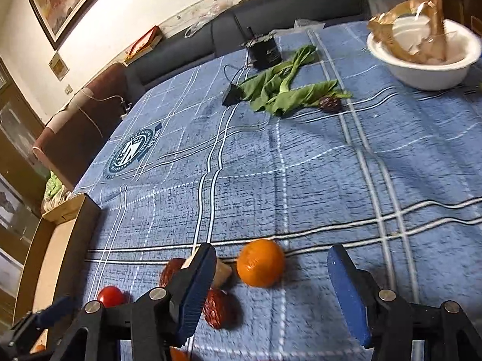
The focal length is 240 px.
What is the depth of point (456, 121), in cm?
17.2
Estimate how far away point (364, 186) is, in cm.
17.2
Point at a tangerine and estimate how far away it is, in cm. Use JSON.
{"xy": [260, 265], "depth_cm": 14.2}
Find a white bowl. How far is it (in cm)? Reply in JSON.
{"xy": [427, 77], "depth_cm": 18.8}
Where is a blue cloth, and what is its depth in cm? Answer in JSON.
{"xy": [432, 201], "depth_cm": 13.8}
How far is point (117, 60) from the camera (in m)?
1.458
